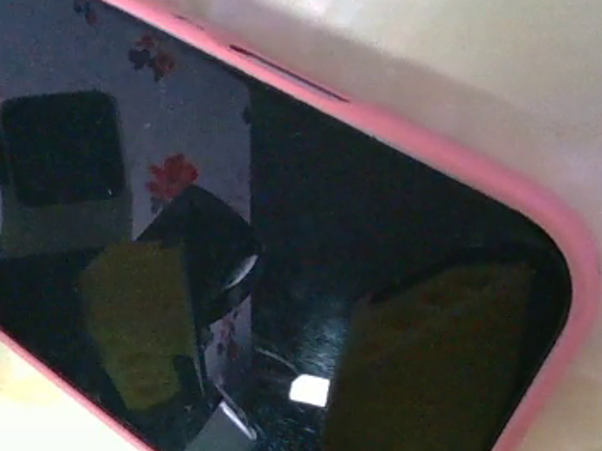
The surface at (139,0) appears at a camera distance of 4 in.
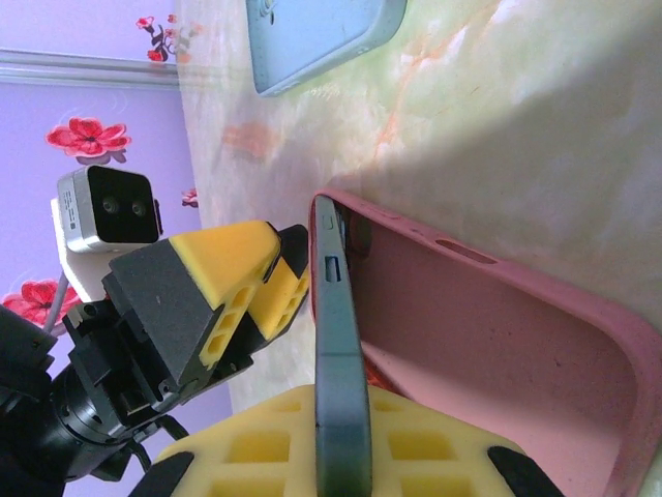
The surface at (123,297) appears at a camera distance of 7 in.
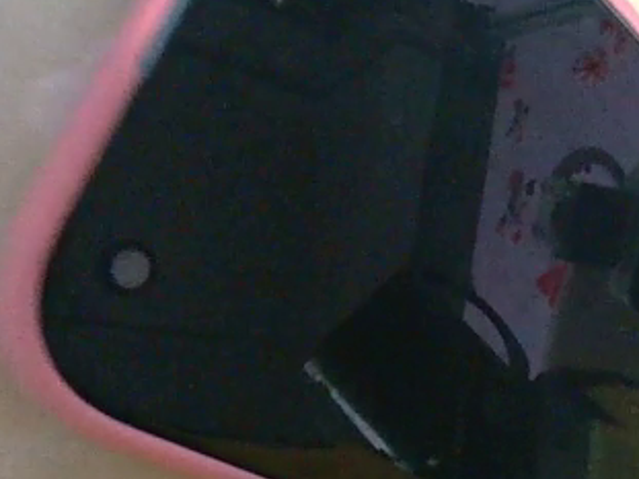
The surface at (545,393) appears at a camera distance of 4 in.
